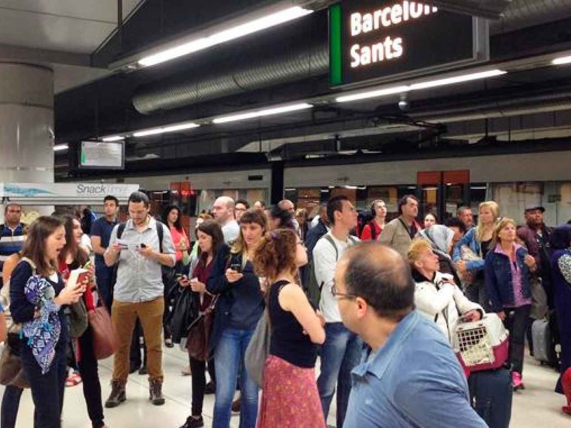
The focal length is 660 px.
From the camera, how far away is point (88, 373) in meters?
4.39

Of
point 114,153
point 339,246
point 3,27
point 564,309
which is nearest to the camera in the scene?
point 339,246

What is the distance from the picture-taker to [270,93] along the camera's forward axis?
12691 millimetres

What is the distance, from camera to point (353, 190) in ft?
40.8

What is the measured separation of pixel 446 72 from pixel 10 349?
4.50m

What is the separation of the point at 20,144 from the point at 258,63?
355cm

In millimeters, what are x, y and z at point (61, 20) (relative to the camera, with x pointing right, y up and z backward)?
(-2585, 2236, -7685)

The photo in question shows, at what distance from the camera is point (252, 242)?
13.3 ft

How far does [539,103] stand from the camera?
9516mm

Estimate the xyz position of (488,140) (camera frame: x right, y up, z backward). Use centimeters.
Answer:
(337, 123, -1098)

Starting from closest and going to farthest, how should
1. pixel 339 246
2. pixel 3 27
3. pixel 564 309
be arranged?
1. pixel 339 246
2. pixel 564 309
3. pixel 3 27

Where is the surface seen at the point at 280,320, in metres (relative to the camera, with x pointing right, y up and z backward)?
(-0.03, -0.53, -3.27)

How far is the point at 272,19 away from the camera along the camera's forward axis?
15.2 ft

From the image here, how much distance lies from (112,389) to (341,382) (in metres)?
1.91

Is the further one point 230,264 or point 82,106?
point 82,106

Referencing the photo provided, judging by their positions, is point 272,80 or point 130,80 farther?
point 130,80

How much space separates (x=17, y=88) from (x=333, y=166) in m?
5.89

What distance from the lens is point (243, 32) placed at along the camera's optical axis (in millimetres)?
4945

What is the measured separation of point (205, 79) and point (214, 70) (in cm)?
23

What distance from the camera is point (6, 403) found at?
152 inches

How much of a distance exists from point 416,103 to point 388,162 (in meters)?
1.54

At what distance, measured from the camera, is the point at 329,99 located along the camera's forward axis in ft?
27.0
